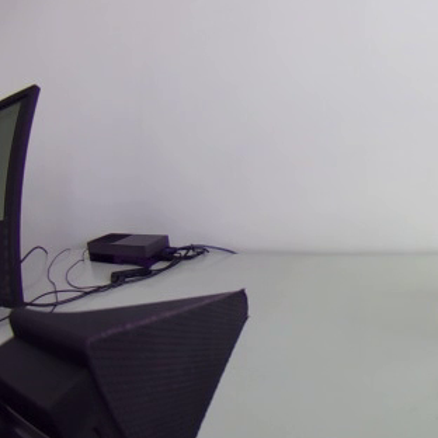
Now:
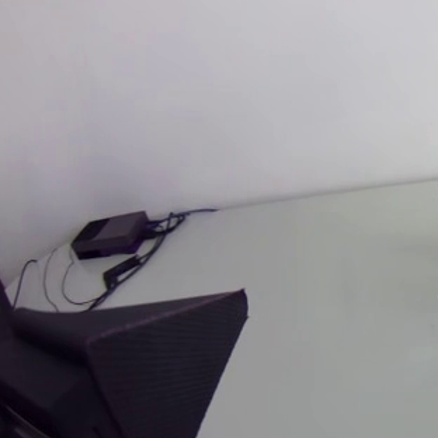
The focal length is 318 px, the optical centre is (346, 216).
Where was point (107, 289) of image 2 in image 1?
[111, 283]
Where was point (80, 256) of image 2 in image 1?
[93, 257]
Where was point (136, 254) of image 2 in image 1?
[149, 268]
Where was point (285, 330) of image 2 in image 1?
[284, 340]
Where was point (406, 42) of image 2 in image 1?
[431, 120]
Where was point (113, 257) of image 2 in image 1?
[125, 265]
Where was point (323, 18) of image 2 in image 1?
[363, 91]
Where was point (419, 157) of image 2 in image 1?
[435, 229]
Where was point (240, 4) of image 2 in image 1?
[296, 68]
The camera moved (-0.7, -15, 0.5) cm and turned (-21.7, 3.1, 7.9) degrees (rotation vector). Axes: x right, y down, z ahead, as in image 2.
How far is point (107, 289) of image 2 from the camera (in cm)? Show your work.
Match in image 1: (111, 283)
Lens distortion: too large to triangulate
Depth ≈ 54.3 cm
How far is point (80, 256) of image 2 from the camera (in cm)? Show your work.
Match in image 1: (93, 257)
Lens distortion: too large to triangulate
Depth ≈ 65.9 cm
